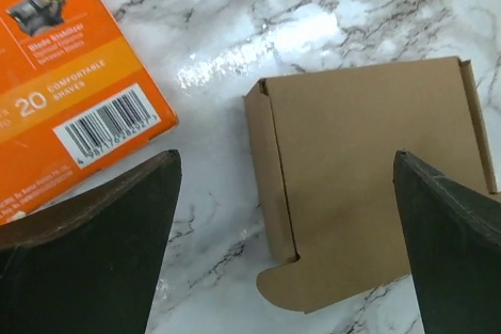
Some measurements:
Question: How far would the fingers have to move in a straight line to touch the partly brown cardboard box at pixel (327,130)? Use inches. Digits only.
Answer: 2

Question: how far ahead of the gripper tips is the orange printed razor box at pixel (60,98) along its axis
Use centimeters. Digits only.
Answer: 2

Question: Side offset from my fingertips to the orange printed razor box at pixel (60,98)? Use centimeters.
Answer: 9 to the left

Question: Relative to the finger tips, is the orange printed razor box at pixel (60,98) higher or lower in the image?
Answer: higher

